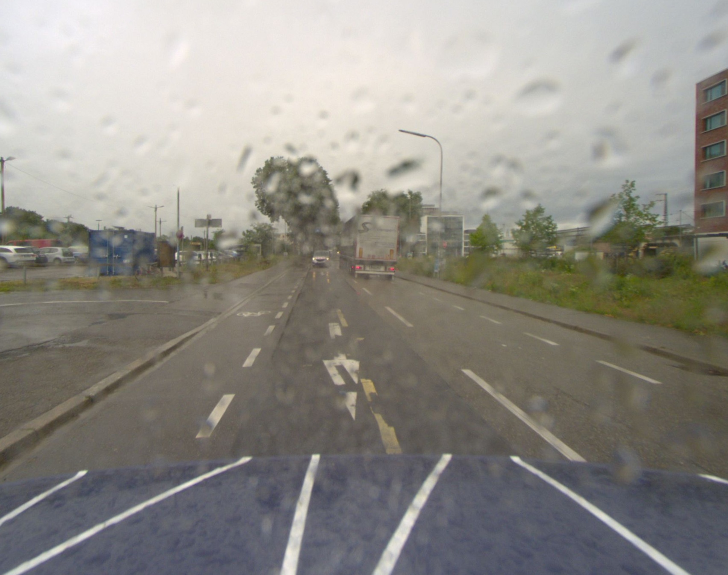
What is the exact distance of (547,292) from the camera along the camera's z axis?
16450 mm

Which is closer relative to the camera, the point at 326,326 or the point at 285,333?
the point at 285,333

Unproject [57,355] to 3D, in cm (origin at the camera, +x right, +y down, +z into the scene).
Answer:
(-497, 110, 578)

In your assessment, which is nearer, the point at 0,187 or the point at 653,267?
the point at 653,267

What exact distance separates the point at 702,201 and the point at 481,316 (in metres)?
48.1

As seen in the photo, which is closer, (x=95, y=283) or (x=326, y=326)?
(x=326, y=326)

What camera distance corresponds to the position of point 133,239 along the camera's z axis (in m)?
17.3

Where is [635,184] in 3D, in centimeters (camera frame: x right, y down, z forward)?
(1422, -556, 2242)

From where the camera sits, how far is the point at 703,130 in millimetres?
44865

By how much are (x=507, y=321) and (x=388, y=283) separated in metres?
11.7

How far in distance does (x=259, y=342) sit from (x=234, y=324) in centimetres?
269

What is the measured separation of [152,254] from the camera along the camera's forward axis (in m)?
19.3

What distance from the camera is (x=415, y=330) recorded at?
851cm

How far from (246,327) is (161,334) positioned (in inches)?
72.6

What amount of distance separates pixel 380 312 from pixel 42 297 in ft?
35.1

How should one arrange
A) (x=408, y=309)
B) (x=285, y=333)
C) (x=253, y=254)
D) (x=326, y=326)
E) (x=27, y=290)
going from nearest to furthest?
(x=285, y=333) → (x=326, y=326) → (x=408, y=309) → (x=27, y=290) → (x=253, y=254)

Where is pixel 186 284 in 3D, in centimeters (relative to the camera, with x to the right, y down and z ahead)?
(-833, -14, 1719)

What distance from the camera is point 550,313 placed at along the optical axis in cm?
1189

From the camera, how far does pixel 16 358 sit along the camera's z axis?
5420mm

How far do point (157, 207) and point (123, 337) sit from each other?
57.3 meters

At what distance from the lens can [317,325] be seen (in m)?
8.71

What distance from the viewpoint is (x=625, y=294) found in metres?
12.5

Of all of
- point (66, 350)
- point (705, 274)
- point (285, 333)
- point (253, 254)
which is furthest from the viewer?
point (253, 254)
